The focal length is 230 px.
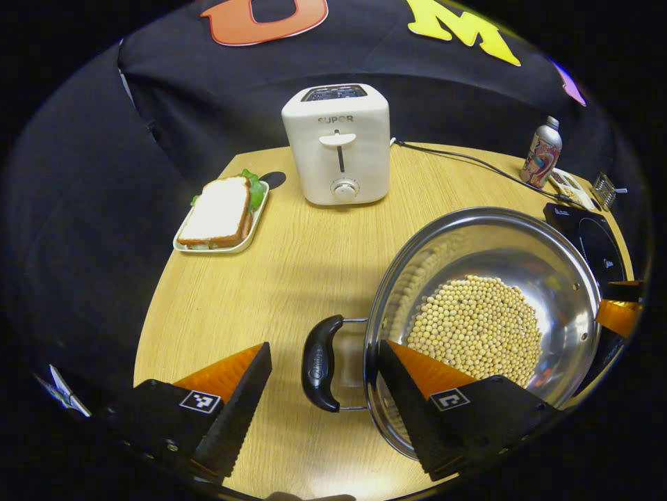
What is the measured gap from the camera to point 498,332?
15.9 centimetres

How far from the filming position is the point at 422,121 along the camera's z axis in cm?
37.5

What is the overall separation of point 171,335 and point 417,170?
43.8cm

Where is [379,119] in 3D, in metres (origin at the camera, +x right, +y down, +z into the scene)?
(0.047, -0.147, 0.181)

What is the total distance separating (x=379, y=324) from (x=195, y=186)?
646 mm

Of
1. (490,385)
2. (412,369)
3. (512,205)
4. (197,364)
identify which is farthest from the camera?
(512,205)

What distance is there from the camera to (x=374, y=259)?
0.23m

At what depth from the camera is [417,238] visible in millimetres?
160

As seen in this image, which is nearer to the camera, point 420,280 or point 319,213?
point 420,280

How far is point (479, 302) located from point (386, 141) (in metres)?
0.21

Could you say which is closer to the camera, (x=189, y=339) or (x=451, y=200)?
(x=189, y=339)

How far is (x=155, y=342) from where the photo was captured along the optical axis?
0.18 metres

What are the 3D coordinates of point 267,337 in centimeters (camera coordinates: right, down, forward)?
(-6.2, 9.4, 18.9)

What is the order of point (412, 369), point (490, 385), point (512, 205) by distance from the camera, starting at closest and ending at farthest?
1. point (490, 385)
2. point (412, 369)
3. point (512, 205)

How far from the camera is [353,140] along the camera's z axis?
201 mm

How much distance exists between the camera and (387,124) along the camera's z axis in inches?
7.55

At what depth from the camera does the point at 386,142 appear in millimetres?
210

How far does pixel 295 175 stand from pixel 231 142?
0.27 m

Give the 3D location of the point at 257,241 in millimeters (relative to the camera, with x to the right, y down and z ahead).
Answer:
(-94, -12, 264)

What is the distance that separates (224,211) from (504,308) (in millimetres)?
349

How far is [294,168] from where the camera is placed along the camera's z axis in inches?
14.29

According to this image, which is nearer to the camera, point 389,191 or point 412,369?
point 412,369

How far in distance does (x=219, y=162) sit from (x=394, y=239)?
0.51m
